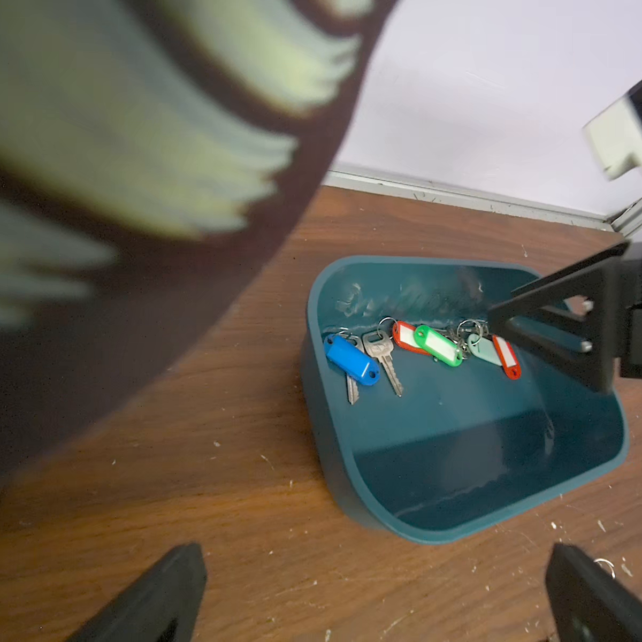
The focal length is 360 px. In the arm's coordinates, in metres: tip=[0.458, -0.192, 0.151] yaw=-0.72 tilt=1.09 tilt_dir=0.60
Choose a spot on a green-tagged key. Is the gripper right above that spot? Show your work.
Green-tagged key: at (429, 339)
Spot straight below the gripper: (267, 573)
Gap right in the picture ~ 0.110 m
Gap up in the picture ~ 0.159 m
Picture right, in the arm's axes = (cos(yaw), sin(yaw)) = (cos(-0.72), sin(-0.72)) = (0.752, -0.659)
Picture up, in the arm's axes = (-sin(yaw), cos(yaw)) = (0.659, 0.752)
Move = gap right * picture right + gap up * picture up = 0.110 * (0.752, -0.659) + 0.159 * (0.659, 0.752) = (0.188, 0.047) m
Target = tip + move = (0.458, -0.192) + (0.188, 0.047) = (0.646, -0.145) m
Distance to move = sqrt(0.188**2 + 0.047**2) = 0.194 m
Lined up (within 0.02 m)? 0.194 >= 0.02, so no
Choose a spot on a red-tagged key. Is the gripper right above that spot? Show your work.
Red-tagged key: at (512, 359)
Spot straight below the gripper: (267, 573)
Gap right in the picture ~ 0.209 m
Gap up in the picture ~ 0.168 m
Picture right, in the arm's axes = (cos(yaw), sin(yaw)) = (cos(-0.72), sin(-0.72)) = (0.752, -0.659)
Picture up, in the arm's axes = (-sin(yaw), cos(yaw)) = (0.659, 0.752)
Move = gap right * picture right + gap up * picture up = 0.209 * (0.752, -0.659) + 0.168 * (0.659, 0.752) = (0.268, -0.011) m
Target = tip + move = (0.458, -0.192) + (0.268, -0.011) = (0.726, -0.203) m
Distance to move = sqrt(0.268**2 + (-0.011)**2) = 0.268 m
Lined up (within 0.02 m)? 0.268 >= 0.02, so no
